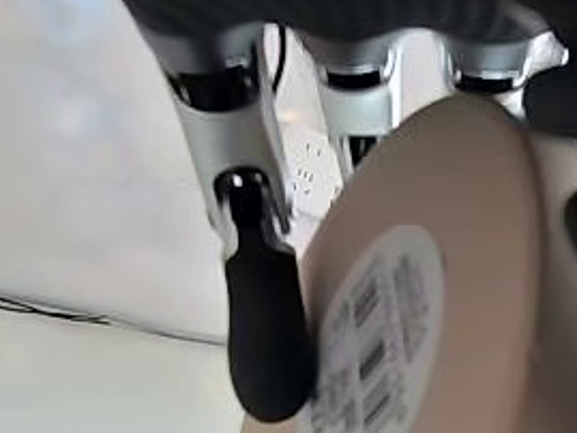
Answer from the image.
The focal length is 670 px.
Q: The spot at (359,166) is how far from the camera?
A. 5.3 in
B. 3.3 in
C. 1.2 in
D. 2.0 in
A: A. 5.3 in
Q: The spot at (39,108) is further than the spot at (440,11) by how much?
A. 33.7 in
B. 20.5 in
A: B. 20.5 in
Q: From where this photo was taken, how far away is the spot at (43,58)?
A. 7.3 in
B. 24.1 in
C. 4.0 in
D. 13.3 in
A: B. 24.1 in
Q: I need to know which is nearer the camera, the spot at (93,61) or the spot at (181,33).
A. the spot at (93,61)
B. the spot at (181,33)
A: B. the spot at (181,33)
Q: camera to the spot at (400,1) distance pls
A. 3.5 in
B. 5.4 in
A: A. 3.5 in
